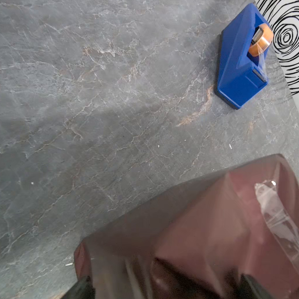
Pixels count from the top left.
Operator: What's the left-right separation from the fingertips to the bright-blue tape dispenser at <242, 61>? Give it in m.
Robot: right 0.120
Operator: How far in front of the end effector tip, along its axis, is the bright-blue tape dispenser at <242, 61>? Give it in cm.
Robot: 28.5
